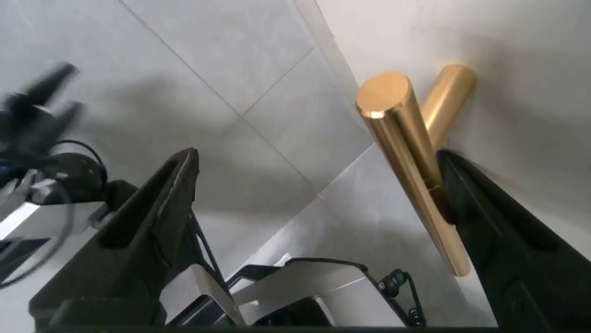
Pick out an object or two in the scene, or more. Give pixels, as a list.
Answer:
- handle (416, 162)

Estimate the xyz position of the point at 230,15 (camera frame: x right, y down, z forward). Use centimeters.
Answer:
(-9.7, -22.7, 45.5)

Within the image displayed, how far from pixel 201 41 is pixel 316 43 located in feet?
0.630

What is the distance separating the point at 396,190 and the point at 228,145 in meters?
0.492

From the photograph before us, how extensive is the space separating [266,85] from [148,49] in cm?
20.1

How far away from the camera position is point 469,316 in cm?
59.9

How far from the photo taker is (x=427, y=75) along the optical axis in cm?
30.0

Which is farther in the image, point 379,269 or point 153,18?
point 379,269

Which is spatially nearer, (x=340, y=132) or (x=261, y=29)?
(x=261, y=29)

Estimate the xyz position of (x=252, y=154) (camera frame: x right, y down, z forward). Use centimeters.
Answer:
(-9.2, -2.2, 65.9)

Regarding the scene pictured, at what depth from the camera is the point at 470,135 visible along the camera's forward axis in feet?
1.035

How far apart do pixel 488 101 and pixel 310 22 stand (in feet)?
1.105

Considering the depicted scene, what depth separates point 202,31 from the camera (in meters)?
0.462

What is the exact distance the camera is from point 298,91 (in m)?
0.586

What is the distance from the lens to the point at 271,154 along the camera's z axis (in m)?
0.673

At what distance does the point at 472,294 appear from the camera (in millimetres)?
600

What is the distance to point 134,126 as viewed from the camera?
1.762 feet
